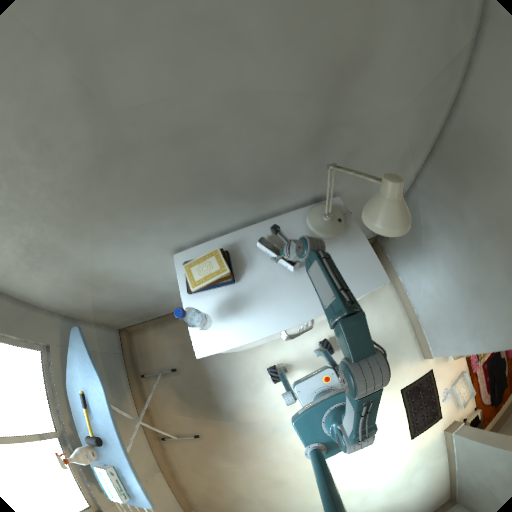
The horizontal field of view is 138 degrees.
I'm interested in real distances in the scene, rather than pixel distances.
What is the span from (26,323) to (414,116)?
2.20 meters

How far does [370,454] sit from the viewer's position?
3.331ft

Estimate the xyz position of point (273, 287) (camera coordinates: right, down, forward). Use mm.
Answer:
(64, 116, 771)

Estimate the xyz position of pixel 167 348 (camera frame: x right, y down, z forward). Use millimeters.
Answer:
(-770, 805, 1615)

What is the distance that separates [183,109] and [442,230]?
4.581ft

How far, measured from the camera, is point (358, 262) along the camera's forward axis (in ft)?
2.52

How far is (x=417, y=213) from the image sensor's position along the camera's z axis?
1090 millimetres

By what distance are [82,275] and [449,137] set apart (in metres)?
1.91

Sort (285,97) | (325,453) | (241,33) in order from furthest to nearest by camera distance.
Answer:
(325,453), (285,97), (241,33)

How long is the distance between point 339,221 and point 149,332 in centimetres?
179.0

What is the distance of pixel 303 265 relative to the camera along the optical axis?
2.600 ft

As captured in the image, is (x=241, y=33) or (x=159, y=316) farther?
(x=159, y=316)

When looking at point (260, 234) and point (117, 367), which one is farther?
point (117, 367)

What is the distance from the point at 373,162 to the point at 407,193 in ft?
1.95

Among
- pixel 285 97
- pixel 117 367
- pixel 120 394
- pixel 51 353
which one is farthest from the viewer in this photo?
pixel 117 367

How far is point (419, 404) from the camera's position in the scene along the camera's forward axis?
1.12 m

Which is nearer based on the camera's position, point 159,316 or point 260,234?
point 260,234

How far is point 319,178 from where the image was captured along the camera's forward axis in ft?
2.56

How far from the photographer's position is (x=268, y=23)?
25.0 cm

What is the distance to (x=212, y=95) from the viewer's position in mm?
385

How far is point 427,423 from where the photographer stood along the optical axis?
100.7cm

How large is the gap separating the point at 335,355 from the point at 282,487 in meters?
1.30

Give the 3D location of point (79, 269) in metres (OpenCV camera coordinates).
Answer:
(-0.790, 0.060, 0.717)
